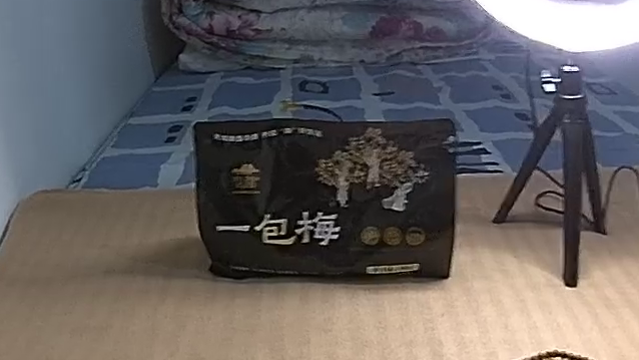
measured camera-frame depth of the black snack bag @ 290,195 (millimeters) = 551
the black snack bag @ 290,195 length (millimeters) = 232
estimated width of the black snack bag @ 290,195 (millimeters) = 141
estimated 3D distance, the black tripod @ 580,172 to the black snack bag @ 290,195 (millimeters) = 273
